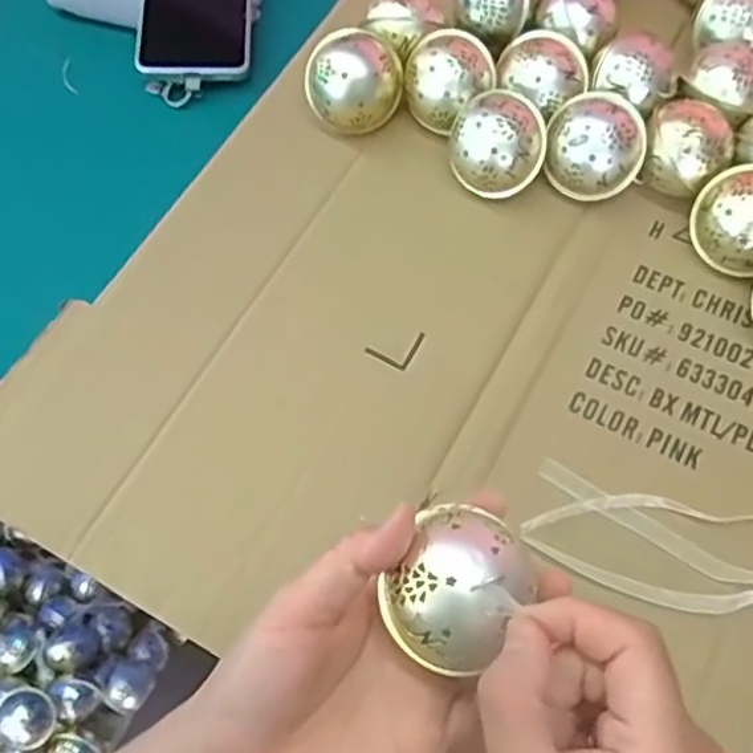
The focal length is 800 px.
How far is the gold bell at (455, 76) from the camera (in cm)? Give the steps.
Edges: (480, 41), (411, 115)
Real size ≈ 6.4 cm
Apparent size = √((480 - 411)² + (115 - 41)²) = 101 px
Distance from the camera = focal length · real size / apparent size = 800 · 6.4 / 101 = 50.7 cm
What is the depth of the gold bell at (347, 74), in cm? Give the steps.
Edges: (354, 27), (353, 136)
Real size ≈ 7.0 cm
Apparent size = √((354 - 353)² + (136 - 27)²) = 109 px
Distance from the camera = focal length · real size / apparent size = 800 · 7.0 / 109 = 51.4 cm
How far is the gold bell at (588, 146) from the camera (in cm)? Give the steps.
Edges: (595, 90), (595, 202)
Real size ≈ 6.6 cm
Apparent size = 202 - 90 = 112 px
Distance from the camera = focal length · real size / apparent size = 800 · 6.6 / 112 = 47.1 cm
